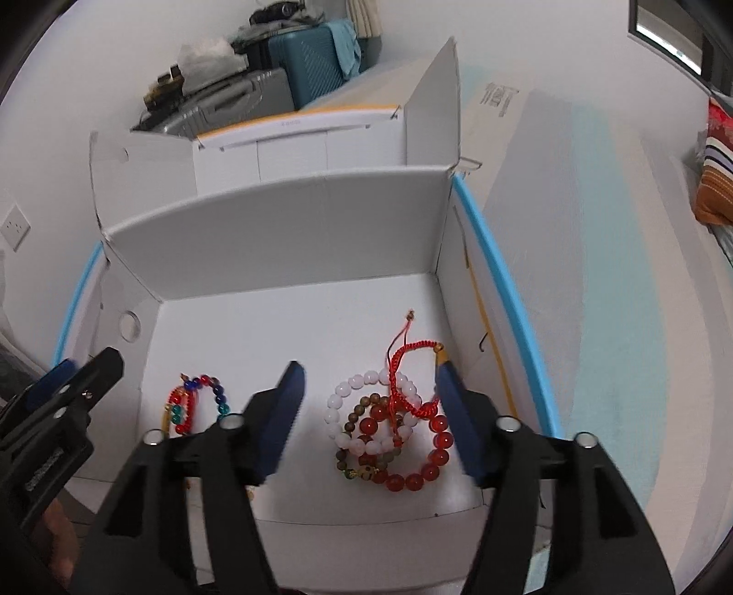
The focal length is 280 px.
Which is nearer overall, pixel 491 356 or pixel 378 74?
pixel 491 356

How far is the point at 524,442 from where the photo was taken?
0.063 metres

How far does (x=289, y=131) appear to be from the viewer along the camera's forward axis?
0.352 m

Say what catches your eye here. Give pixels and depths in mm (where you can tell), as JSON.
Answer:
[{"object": "white bead bracelet", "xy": [347, 389]}, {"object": "open white cardboard box", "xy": [274, 238], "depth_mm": 222}, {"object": "red bead bracelet", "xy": [435, 452]}, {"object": "red braided cord bracelet", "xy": [407, 366]}, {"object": "brown-green bead bracelet", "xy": [352, 420]}]

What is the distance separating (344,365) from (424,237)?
0.127 m

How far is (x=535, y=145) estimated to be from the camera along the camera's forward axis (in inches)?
18.70

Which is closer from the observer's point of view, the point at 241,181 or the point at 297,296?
the point at 297,296

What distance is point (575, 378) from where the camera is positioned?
20.3 cm

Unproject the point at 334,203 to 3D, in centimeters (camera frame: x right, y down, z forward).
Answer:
(-3.0, -7.1, 20.1)

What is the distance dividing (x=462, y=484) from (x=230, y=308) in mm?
267

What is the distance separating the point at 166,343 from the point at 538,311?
1.286ft

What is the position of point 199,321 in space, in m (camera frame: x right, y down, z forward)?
(-0.184, 0.024, 0.258)

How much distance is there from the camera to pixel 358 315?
0.255 meters

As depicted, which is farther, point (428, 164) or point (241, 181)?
point (241, 181)

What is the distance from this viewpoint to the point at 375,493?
0.171 m

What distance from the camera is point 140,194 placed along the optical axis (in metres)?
0.232

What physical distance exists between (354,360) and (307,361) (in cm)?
4.1

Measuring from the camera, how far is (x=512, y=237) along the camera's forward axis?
309 millimetres
